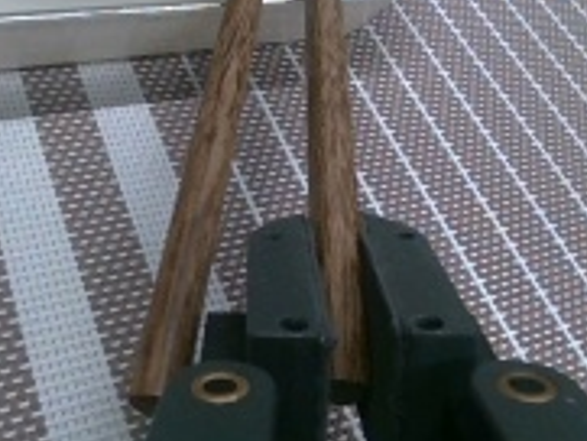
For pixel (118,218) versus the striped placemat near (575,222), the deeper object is the striped placemat near (575,222).
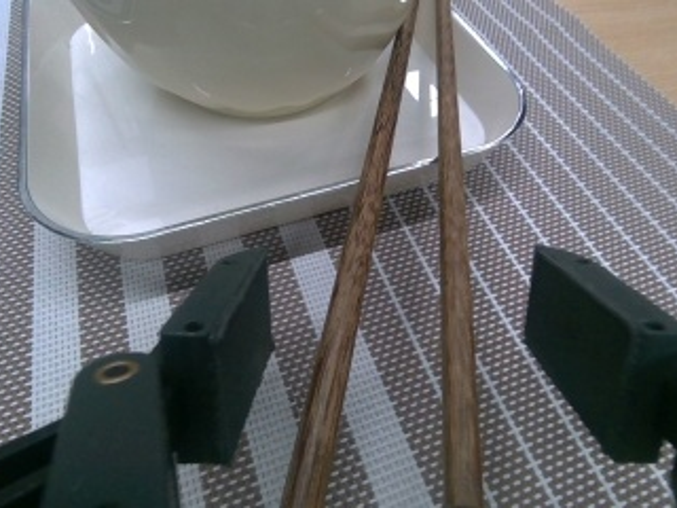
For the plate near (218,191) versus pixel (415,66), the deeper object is pixel (415,66).
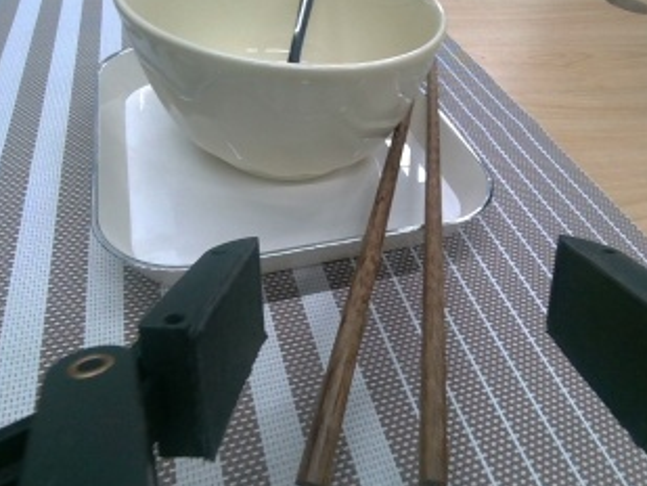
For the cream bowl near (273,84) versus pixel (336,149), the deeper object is pixel (336,149).
